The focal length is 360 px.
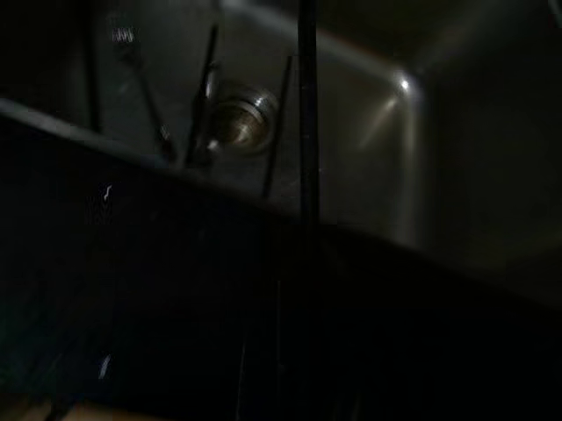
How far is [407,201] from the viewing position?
413 millimetres

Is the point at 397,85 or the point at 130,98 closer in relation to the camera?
the point at 130,98

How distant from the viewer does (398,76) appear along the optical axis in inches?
18.17

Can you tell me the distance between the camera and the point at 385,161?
0.43 metres

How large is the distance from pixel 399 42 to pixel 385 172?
0.16 m

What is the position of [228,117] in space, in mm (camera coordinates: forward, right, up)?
(387, -56, 96)

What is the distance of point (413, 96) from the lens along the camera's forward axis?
1.510ft

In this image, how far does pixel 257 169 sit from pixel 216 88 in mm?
105

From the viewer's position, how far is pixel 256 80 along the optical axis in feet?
1.34

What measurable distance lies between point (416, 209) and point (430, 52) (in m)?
0.19

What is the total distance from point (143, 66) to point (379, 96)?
28.4cm

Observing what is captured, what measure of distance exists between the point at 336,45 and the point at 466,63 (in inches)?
5.96

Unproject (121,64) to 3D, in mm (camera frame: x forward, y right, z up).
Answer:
(360, -161, 143)

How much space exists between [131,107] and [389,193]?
29.2cm

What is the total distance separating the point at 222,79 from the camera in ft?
1.31

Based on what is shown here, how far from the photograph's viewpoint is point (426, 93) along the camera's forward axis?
0.45 m

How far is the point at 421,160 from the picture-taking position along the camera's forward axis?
1.407ft

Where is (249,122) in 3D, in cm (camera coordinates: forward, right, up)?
(39.1, -3.4, 9.2)

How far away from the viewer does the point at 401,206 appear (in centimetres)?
41.0
